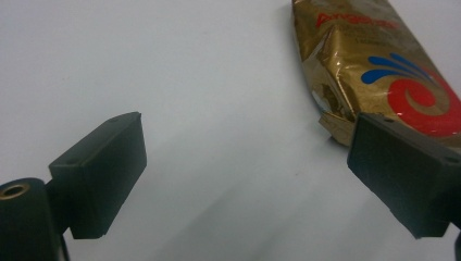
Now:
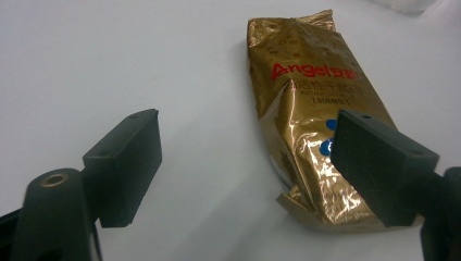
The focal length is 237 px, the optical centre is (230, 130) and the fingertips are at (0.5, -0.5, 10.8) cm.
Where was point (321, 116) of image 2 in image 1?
[363, 53]
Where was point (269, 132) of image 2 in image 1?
[312, 70]
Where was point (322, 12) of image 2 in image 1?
out of view
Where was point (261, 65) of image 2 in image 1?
[306, 17]
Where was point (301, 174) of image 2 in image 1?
[344, 94]
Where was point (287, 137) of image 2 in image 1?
[331, 67]
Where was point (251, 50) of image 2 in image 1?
[296, 5]
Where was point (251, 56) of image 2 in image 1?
[296, 10]
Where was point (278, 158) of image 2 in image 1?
[320, 90]
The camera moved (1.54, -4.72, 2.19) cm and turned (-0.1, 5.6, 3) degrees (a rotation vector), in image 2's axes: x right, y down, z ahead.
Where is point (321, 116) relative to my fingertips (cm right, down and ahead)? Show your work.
In image 1: (363, 53)
Lens distortion: small
Without the rotation = (363, 53) rotated by (0.1, -5.6, -3) degrees = (330, 50)
Disparity in y = 50 − 116 = -66 px
Pixels from centre = 50 − 130 = -80 px
Depth = (focal length × move down − pixels from centre × move ahead) / disparity = (237 × (-4.72) − (-80) × 2.19) / (-66) = (-1118.64 − (-175.2)) / (-66) = -943.44 / (-66) = 14.3 cm
Right of the camera = (x − centre x) × depth / focal length = (321 − 230) × 14.3 / 237 = 5.5 cm
Down from the camera = (y − centre y) × depth / focal length = (116 − 130) × 14.3 / 237 = -0.8 cm
From the fingertips = (right, down, depth) − fingertips = (5.5, -0.8, 14.3) − (0.5, -0.5, 10.8) = (5.0, -0.3, 3.5) cm
Would closing now pinch that exact spot? no
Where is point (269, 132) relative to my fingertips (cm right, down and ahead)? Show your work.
In image 1: (312, 70)
Lens distortion: small
Without the rotation = (312, 70) rotated by (0.1, -5.6, -3) degrees = (284, 68)
Disparity in y = 68 − 132 = -64 px
Pixels from centre = 68 − 130 = -62 px
Depth = (focal length × move down − pixels from centre × move ahead) / disparity = (237 × (-4.72) − (-62) × 2.19) / (-64) = (-1118.64 − (-135.78)) / (-64) = -982.86 / (-64) = 15.4 cm
Right of the camera = (x − centre x) × depth / focal length = (269 − 230) × 15.4 / 237 = 2.5 cm
Down from the camera = (y − centre y) × depth / focal length = (132 − 130) × 15.4 / 237 = 0.1 cm
From the fingertips = (right, down, depth) − fingertips = (2.5, 0.1, 15.4) − (0.5, -0.5, 10.8) = (2.0, 0.6, 4.6) cm
Would closing now pinch that exact spot? no
